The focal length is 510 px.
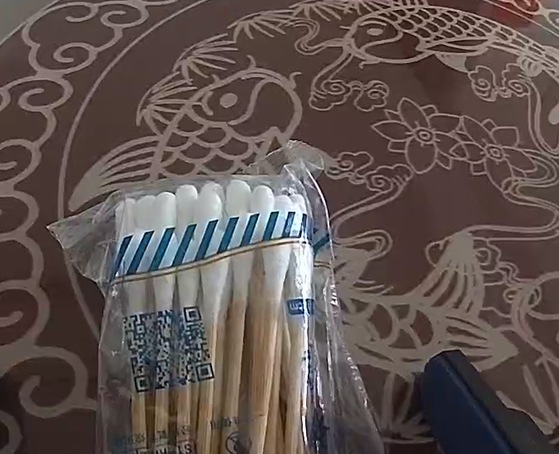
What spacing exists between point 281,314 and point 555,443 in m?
0.083

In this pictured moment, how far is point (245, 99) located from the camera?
0.530 feet

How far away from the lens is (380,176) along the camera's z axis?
0.491 ft

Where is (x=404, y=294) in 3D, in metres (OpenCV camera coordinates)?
(0.033, 0.017, 0.128)

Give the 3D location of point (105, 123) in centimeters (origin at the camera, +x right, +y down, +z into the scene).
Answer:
(-5.4, -3.3, 15.0)

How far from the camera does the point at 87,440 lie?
0.322 ft

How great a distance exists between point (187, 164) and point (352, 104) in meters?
0.060

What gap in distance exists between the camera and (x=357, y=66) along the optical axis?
178mm

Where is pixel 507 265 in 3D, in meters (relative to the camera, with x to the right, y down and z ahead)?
(0.067, 0.012, 0.137)

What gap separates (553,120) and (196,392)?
0.171m

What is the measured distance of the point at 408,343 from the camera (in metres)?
0.121

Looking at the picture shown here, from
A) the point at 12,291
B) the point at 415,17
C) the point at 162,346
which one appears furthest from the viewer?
the point at 415,17

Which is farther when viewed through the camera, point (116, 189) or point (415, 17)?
point (415, 17)

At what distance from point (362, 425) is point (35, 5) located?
0.664ft

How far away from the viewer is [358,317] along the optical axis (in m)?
0.123

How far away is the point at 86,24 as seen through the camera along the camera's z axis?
178 mm

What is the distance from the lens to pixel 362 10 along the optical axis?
0.203 m

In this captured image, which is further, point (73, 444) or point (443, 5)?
point (443, 5)

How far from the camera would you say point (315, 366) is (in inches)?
3.96

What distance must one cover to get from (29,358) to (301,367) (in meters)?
0.064

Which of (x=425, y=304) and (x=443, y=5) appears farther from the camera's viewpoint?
(x=443, y=5)

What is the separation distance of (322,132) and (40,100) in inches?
3.72

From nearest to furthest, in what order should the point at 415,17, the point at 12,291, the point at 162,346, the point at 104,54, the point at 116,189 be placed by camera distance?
the point at 162,346
the point at 12,291
the point at 116,189
the point at 104,54
the point at 415,17
